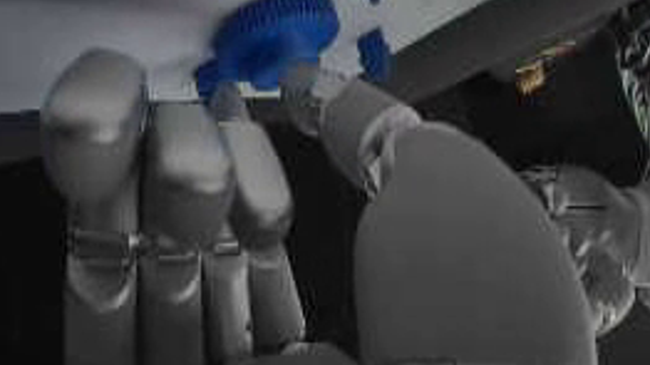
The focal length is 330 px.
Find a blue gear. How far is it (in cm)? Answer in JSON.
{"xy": [269, 33], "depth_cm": 13.2}
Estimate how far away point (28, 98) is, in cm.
11.8
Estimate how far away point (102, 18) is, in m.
0.099
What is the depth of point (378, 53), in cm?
19.9
